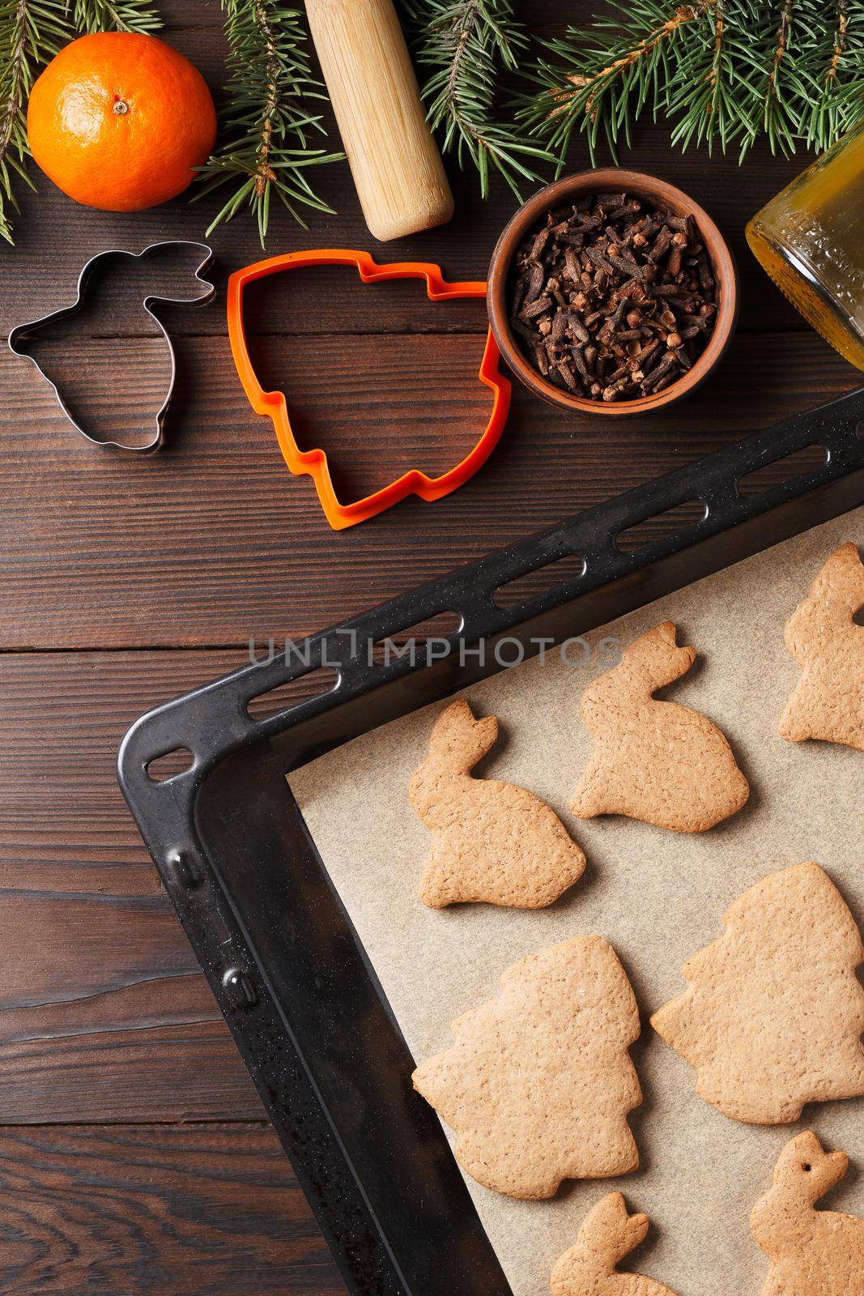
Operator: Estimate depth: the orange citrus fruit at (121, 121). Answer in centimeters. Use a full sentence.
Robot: The camera sees the orange citrus fruit at (121, 121) at a depth of 44.3 centimeters.
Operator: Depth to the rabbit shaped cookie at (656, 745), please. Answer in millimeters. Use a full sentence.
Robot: The camera sees the rabbit shaped cookie at (656, 745) at a depth of 457 millimeters.
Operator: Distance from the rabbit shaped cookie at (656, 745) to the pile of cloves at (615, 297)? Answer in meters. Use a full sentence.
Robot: The estimated distance from the rabbit shaped cookie at (656, 745) to the pile of cloves at (615, 297) is 0.154 meters.
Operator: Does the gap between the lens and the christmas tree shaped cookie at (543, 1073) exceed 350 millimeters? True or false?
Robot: true
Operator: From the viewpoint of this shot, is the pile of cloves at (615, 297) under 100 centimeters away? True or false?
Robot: true
